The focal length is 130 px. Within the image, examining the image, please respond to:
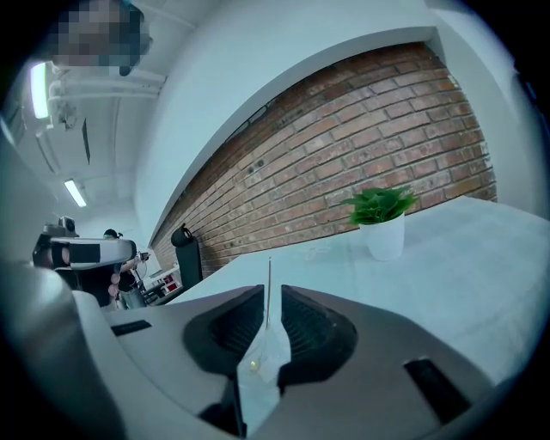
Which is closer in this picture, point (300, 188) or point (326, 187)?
point (326, 187)

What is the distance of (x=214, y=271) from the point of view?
1.113 m

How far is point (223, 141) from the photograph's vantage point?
627 mm

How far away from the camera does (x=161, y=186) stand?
1.056m

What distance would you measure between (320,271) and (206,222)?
93.6cm

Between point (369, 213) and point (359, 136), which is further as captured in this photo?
point (359, 136)

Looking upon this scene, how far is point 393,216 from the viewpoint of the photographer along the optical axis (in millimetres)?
196

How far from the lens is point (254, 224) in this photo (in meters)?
0.727

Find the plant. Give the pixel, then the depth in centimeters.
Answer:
(382, 219), 21.2 centimeters

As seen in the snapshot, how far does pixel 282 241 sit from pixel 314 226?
7.60 inches

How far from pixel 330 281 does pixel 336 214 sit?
0.311 metres

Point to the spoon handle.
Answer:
[269,290]

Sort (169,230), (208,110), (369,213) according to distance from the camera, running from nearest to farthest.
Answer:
(369,213)
(208,110)
(169,230)

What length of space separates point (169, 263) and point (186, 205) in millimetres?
1812

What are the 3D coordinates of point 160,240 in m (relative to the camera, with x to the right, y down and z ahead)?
(-2.204, 0.387, 2.044)

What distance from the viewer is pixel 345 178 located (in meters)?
0.452

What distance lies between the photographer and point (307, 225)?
57.6 centimetres

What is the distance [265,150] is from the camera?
0.587 m

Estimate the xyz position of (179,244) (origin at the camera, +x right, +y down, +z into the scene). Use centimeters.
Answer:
(-85.4, 21.9, 101.7)
